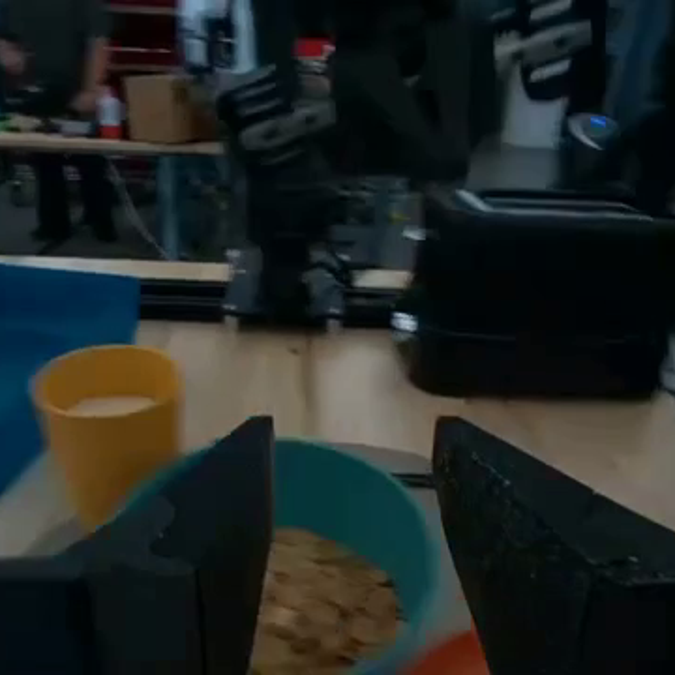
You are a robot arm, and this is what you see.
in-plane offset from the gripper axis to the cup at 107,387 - 13.1cm to the left, 9.3cm down.
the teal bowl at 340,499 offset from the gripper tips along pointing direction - 18.6cm.
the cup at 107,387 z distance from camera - 36.1cm.
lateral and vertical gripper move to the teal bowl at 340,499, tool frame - 0.6cm to the right, 13.8cm down.
